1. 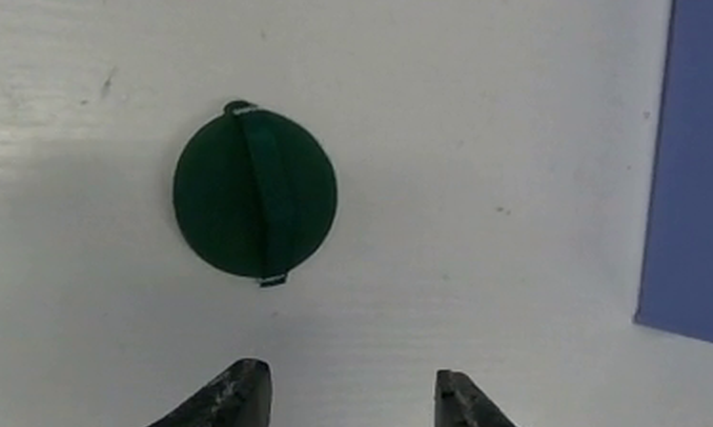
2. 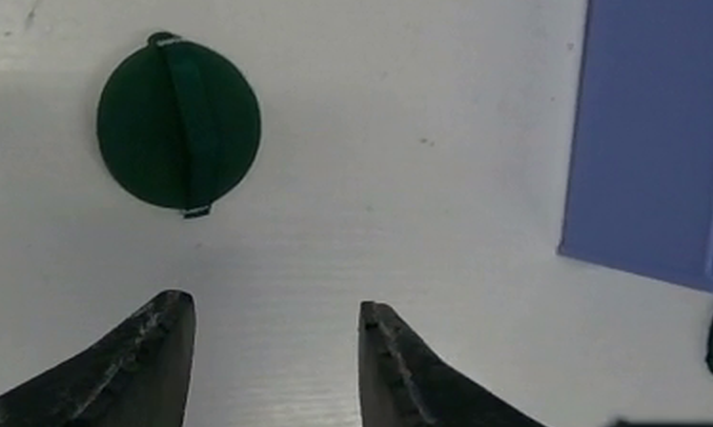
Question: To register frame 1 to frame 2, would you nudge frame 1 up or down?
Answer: up

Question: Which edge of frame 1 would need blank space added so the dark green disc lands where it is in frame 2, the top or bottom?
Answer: bottom

